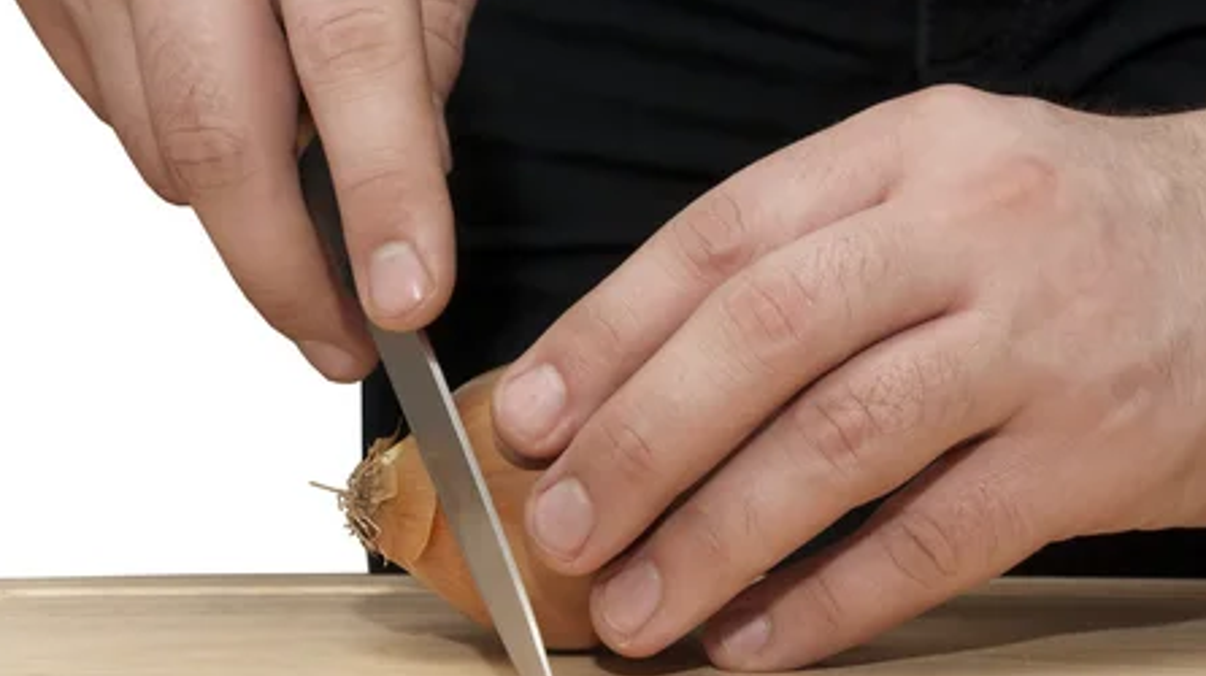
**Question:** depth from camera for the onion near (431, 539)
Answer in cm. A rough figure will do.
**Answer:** In camera coordinates, the onion near (431, 539) has a depth of 77 cm.

